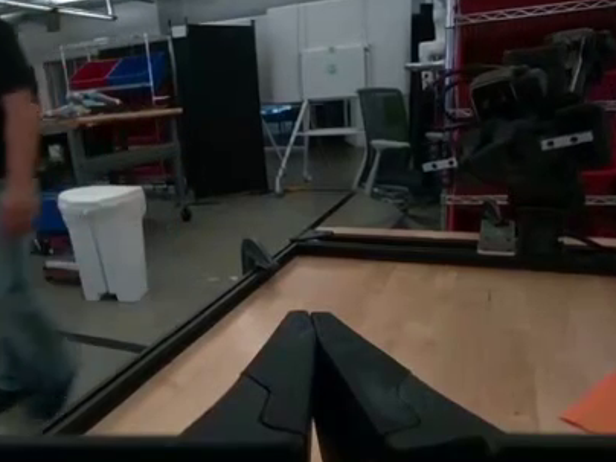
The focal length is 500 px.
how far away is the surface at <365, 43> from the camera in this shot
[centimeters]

469.5 centimeters

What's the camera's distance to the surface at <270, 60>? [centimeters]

501.6 centimeters

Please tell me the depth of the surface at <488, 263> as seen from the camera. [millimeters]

738 millimeters

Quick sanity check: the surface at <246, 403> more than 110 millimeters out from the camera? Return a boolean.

false

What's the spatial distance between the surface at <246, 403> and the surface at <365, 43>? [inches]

196.1 inches

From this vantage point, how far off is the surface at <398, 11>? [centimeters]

456.6 centimeters

